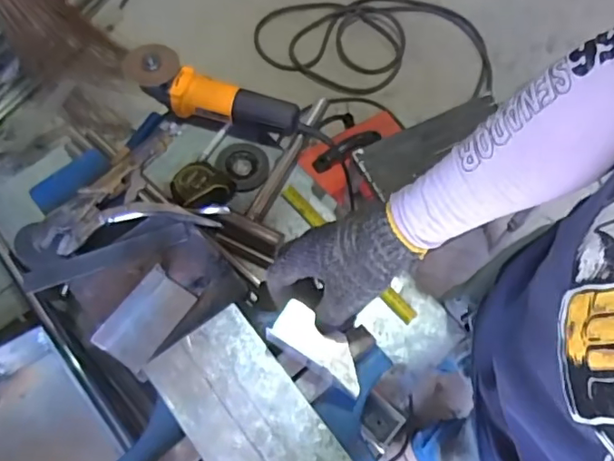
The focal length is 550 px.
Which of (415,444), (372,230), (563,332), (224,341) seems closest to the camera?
(563,332)

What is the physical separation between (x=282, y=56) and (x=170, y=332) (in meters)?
1.20

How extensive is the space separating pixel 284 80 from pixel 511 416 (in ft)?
4.82

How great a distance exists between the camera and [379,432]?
27.01 inches

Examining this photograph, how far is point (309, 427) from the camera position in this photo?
49.0 centimetres

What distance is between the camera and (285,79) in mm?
1723

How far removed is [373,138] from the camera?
4.265 ft

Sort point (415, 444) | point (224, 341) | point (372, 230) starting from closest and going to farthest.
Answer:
point (372, 230), point (224, 341), point (415, 444)

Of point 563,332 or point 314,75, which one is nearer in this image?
point 563,332

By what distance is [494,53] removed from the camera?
5.518 feet

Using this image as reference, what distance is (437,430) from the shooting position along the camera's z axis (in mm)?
1075

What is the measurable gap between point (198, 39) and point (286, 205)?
105.1cm

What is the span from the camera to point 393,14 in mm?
1741

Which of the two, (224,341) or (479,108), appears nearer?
(224,341)

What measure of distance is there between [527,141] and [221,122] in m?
0.61

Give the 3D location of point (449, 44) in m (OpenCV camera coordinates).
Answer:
(0.454, -0.592, 1.725)

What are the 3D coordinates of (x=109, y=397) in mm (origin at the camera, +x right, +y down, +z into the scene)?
(-248, 209, 696)

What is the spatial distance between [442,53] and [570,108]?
1442 millimetres

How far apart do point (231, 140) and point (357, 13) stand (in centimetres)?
102.2

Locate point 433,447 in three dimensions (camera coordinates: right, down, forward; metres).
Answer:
(0.245, 0.422, 1.052)

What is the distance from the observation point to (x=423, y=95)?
1.65 metres

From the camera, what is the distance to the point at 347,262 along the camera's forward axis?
1.527ft

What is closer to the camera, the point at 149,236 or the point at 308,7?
the point at 149,236
